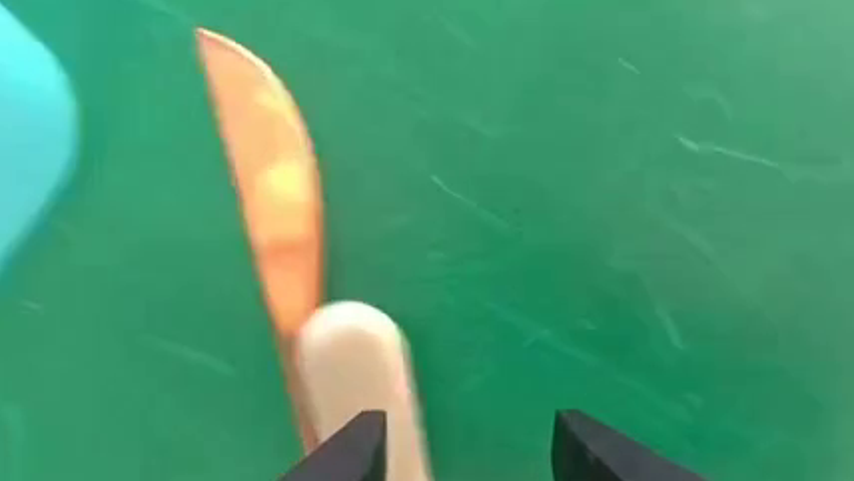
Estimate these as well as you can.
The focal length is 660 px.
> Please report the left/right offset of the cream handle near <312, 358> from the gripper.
31 mm to the left
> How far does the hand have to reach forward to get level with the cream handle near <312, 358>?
17 mm
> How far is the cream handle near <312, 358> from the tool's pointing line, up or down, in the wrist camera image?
9 mm up
